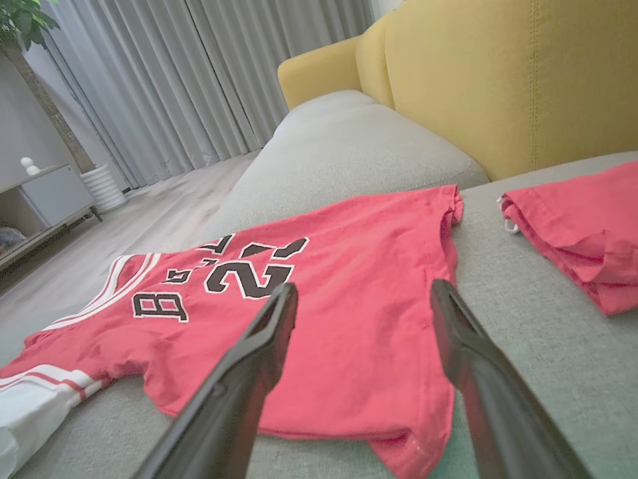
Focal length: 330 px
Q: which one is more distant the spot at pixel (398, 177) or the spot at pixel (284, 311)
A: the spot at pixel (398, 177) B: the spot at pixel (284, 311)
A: A
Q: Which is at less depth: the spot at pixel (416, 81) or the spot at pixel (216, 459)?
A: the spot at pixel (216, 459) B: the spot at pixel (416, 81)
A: A
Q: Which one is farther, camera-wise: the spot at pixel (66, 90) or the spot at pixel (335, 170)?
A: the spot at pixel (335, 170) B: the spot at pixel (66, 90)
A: B
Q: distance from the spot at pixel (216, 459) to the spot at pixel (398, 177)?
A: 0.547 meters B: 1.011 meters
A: A
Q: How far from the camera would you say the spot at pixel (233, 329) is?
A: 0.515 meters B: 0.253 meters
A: B
